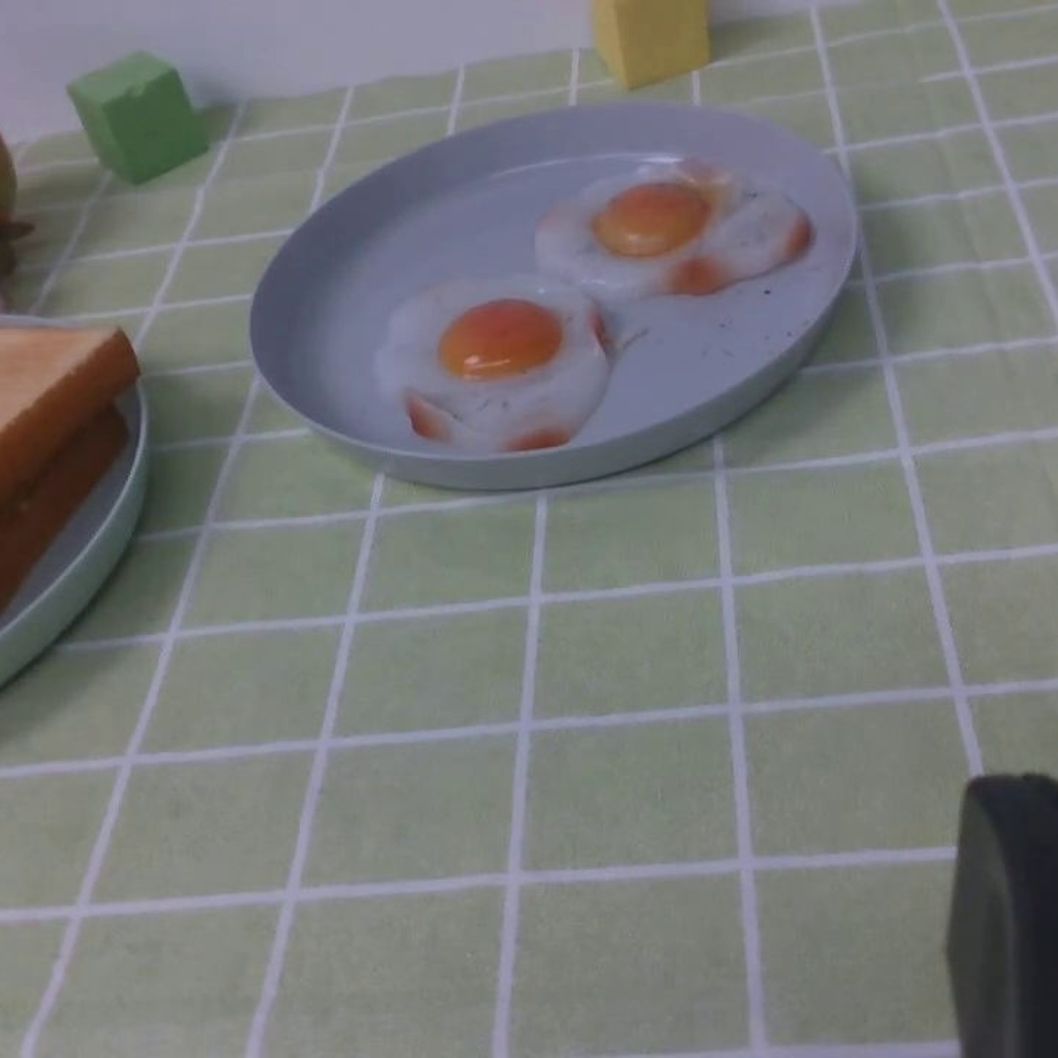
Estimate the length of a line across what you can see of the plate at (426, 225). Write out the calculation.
Physical size: about 18.3 cm
Edges: (254, 353), (856, 242)
Apparent size = sqrt((856 - 254)^2 + (353 - 242)^2) = 612 px
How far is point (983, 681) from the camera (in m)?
0.287
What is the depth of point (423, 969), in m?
0.263
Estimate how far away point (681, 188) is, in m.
0.437
